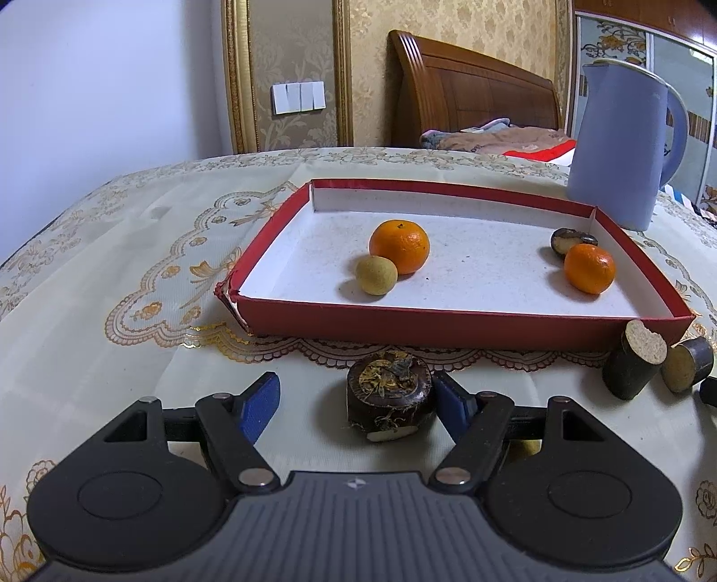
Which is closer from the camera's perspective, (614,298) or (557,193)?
(614,298)

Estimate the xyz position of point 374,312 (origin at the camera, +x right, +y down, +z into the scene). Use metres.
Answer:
(0.010, 0.007, 0.165)

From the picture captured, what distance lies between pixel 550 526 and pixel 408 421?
0.085 meters

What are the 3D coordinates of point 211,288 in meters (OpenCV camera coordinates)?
(-0.103, -0.007, 0.227)

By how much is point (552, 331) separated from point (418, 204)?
198 mm

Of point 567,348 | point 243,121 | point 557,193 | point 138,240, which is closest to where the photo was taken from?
point 567,348

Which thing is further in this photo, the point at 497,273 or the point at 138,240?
the point at 138,240

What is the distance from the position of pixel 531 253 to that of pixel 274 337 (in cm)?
22.4

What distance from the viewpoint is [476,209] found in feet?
1.026

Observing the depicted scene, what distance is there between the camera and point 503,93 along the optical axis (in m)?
1.390

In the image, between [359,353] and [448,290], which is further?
[448,290]

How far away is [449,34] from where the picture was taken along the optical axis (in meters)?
1.109

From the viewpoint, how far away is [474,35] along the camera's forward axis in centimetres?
120.1

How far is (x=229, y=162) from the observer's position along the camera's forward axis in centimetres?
55.2

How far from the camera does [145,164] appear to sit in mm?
715

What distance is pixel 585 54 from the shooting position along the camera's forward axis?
6.863 feet

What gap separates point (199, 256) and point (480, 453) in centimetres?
27.7

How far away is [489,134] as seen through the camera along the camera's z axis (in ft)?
3.672

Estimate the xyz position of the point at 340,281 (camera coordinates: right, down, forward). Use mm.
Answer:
(-10, -12, 237)

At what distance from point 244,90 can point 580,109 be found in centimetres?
344.9

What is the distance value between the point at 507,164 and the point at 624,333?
49.0 centimetres

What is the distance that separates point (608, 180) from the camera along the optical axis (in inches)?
13.01

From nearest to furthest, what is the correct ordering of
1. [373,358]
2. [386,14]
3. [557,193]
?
1. [373,358]
2. [557,193]
3. [386,14]
